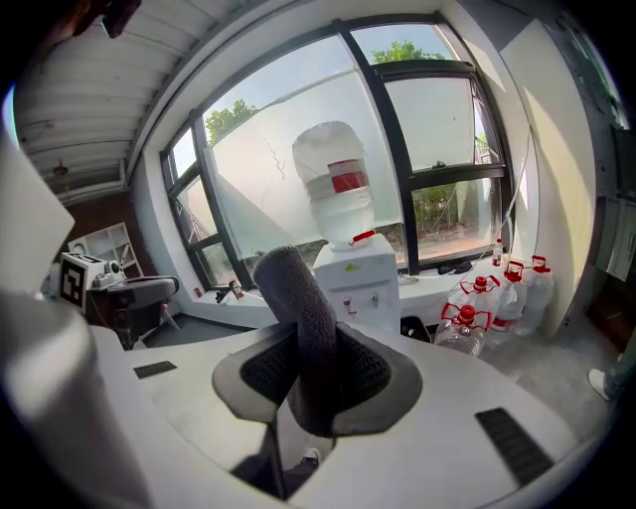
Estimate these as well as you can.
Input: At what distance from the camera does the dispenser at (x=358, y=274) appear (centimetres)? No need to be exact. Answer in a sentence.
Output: Relative to the camera, the dispenser at (x=358, y=274) sits at a depth of 53 centimetres.
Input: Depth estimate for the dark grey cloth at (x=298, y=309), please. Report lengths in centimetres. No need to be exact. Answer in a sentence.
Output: The depth of the dark grey cloth at (x=298, y=309) is 9 centimetres.
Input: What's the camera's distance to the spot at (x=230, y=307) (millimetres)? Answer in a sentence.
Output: The spot at (x=230, y=307) has a depth from the camera of 1442 millimetres.
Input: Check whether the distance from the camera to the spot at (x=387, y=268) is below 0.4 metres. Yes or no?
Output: no
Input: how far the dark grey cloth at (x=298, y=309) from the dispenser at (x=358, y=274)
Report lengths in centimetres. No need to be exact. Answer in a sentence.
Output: The distance separating the dark grey cloth at (x=298, y=309) and the dispenser at (x=358, y=274) is roughly 47 centimetres.
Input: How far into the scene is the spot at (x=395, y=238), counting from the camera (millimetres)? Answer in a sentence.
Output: The distance from the camera to the spot at (x=395, y=238) is 1124 millimetres.
